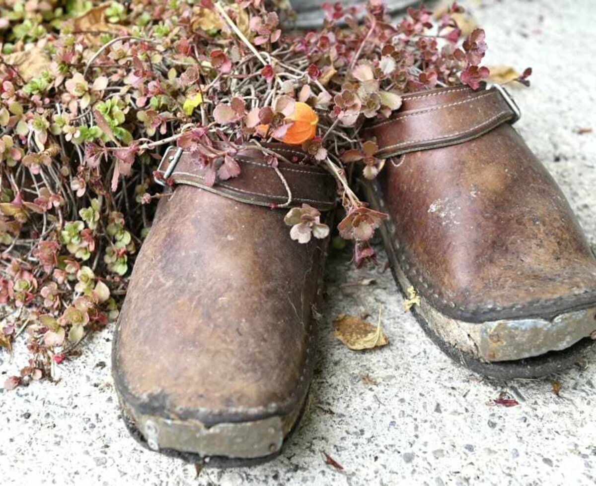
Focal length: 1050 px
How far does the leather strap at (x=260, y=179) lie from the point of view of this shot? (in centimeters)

54.6 centimetres.

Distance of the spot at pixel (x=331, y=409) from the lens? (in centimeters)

54.8 centimetres.

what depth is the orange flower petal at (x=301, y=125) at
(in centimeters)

55.1 centimetres.

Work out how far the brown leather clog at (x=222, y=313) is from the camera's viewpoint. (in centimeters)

51.1 centimetres.

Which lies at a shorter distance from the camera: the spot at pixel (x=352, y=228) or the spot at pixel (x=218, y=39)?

The spot at pixel (x=352, y=228).

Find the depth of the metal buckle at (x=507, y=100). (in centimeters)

59.5 centimetres.

